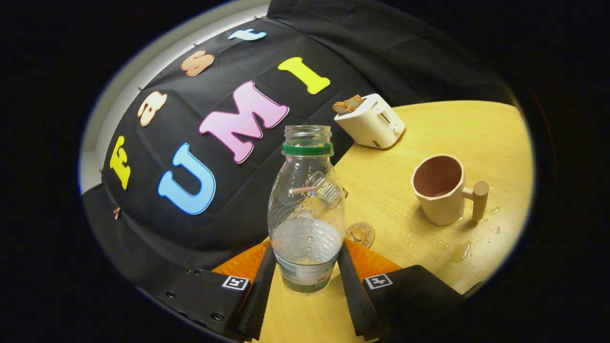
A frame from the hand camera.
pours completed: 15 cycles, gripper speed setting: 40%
Is the coaster at (360, 234) nearer the camera than the point at (231, 271) is?
Answer:
No
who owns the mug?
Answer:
I can't tell who owns the mug from a photo.
Is the cup at (441, 189) nearer the camera than the point at (182, 149), or is it the reverse?
Answer:
cup at (441, 189)
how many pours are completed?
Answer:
15 cycles of pouring are completed.
how far is it the point at (422, 248) to the coaster at (360, 234)
Measure in inches. A rough figure will do. Number only.
Answer:
6
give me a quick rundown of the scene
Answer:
A gripper is holding a clear bottle over a light wooden table, with a mug and a white toaster further back. Black fabric covers the area on the left, with colorful letters spread across it. The view is a round fisheye image with dark edges.
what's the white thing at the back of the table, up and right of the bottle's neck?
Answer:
It's a small white toaster with what looks like toast sticking out.
Work out how far the bottle at (306, 209) is from the camera's viewpoint. Measure in inches. A rough figure will do. Number only.
Answer:
4
